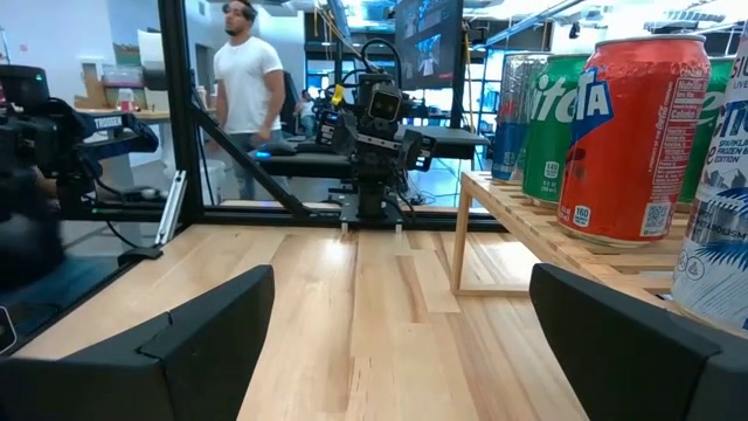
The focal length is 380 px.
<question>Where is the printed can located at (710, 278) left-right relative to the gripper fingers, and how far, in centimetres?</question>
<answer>12.9 cm to the right.</answer>
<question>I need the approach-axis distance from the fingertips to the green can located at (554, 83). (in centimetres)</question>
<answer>About 22.0 cm.</answer>
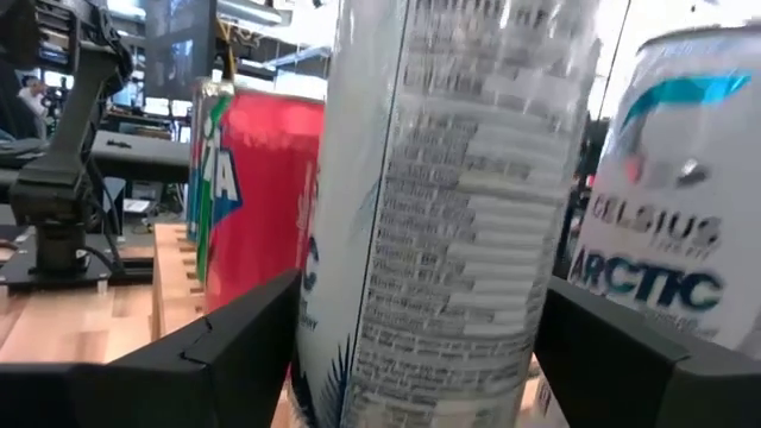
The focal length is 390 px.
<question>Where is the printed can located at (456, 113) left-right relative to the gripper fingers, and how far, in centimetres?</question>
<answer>0.2 cm to the right.</answer>
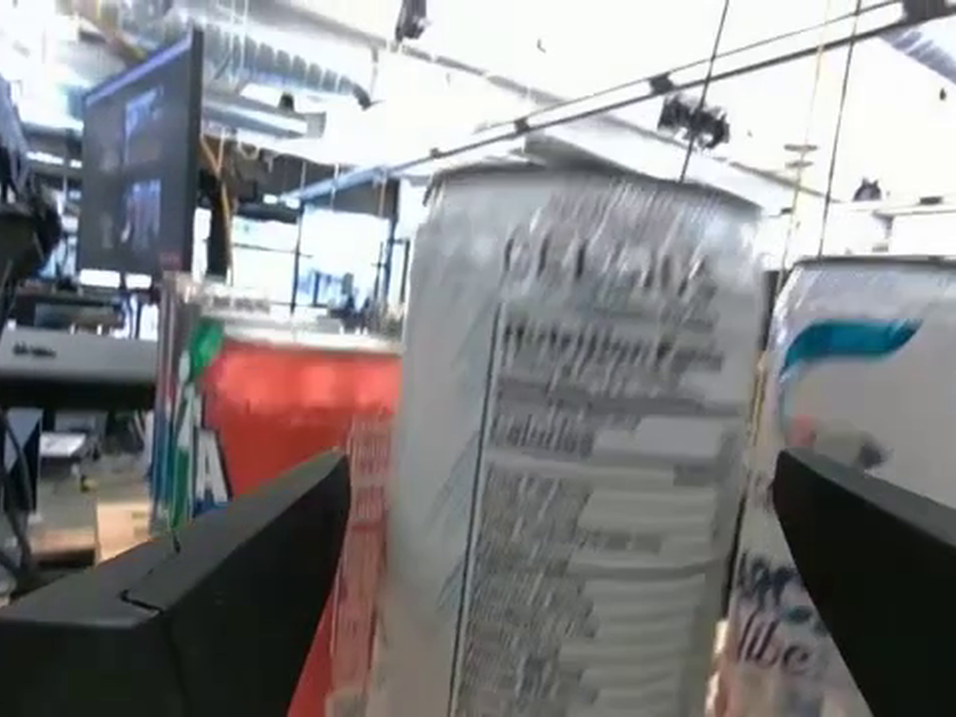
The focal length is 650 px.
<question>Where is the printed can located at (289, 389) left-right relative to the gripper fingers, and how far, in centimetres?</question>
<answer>6.6 cm to the left.</answer>
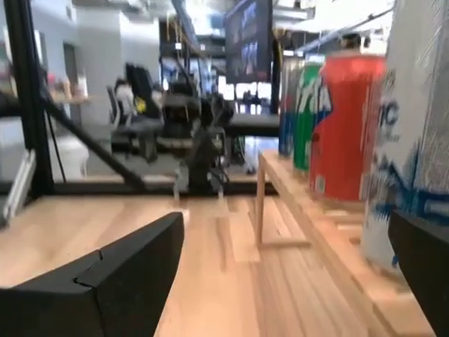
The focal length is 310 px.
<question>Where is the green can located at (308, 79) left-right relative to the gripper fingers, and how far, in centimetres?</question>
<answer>3.7 cm to the right.</answer>
